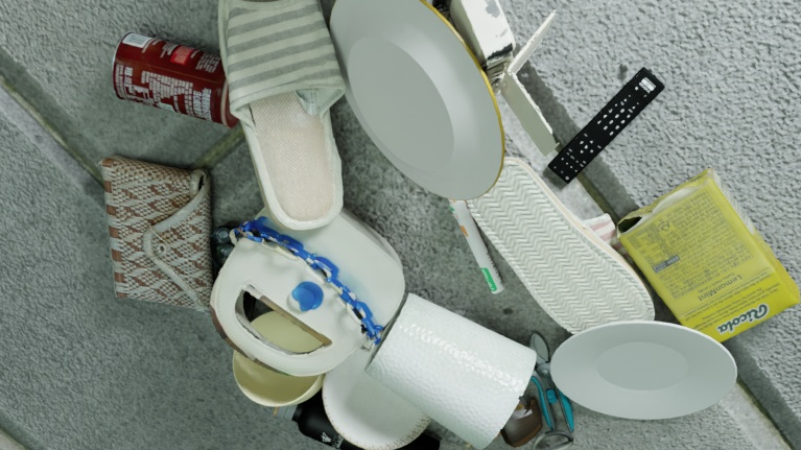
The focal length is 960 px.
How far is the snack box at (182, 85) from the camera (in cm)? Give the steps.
Edges: (113, 62), (227, 91)
True size ~ 12.1 cm
Size in pixels = sqrt((227 - 113)**2 + (91 - 62)**2) = 118 px
Depth = focal length * true size / size in pixels = 960 * 12.1 / 118 = 98.4 cm
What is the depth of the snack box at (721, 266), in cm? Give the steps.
Edges: (658, 197), (753, 327)
True size ~ 17.2 cm
Size in pixels = sqrt((753 - 658)**2 + (327 - 197)**2) = 161 px
Depth = focal length * true size / size in pixels = 960 * 17.2 / 161 = 102.6 cm
